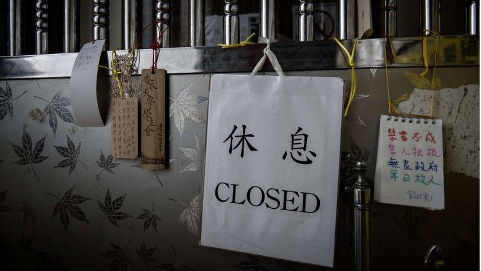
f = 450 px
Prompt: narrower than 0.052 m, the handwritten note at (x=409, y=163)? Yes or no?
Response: No.

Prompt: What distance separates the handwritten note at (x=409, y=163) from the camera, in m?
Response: Roughly 0.707 m from the viewpoint.

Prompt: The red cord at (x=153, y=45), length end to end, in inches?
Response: I make the red cord at (x=153, y=45) about 3.2 in.

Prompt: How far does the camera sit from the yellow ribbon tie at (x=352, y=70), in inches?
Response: Somewhere near 28.8 in.

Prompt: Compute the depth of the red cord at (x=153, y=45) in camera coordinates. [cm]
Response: It's roughly 80.4 cm from the lens.

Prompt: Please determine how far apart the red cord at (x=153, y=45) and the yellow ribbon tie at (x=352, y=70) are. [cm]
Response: Close to 34.8 cm.

